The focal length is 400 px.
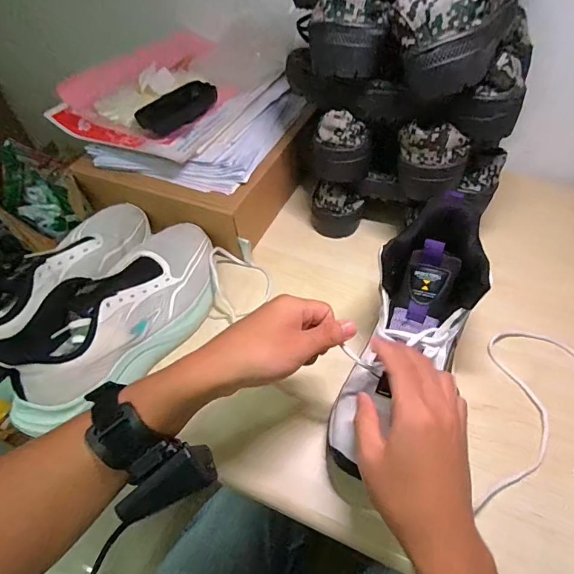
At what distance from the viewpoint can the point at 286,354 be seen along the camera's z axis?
304mm

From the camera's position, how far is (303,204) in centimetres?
62.3

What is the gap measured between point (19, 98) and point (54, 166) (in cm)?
65.8

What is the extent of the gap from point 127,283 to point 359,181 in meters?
0.308

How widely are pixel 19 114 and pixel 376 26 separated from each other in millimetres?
1202

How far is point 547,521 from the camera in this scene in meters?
0.330

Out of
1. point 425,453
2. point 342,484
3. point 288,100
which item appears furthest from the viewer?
point 288,100

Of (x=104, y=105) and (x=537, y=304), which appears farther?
(x=104, y=105)

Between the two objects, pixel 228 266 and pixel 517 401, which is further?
pixel 228 266

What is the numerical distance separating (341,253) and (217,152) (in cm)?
21.0

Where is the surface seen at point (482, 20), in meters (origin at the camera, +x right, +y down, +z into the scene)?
(0.166, -0.224, 0.340)

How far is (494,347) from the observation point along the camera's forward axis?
43.4 cm

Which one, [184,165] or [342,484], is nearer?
[342,484]

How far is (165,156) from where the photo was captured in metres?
0.536

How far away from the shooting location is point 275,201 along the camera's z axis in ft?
1.980

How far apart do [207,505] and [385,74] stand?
2.015ft

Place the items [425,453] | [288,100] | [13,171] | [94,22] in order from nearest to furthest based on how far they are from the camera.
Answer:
[425,453] → [288,100] → [13,171] → [94,22]

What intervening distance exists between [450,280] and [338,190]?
0.204m

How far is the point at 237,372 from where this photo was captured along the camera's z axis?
293mm

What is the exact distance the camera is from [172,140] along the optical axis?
0.540 m

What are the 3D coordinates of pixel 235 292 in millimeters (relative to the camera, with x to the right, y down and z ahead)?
(-65, 8, 525)

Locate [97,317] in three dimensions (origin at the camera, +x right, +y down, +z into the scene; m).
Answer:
(-0.178, 0.030, 0.390)

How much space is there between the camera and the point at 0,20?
1024mm
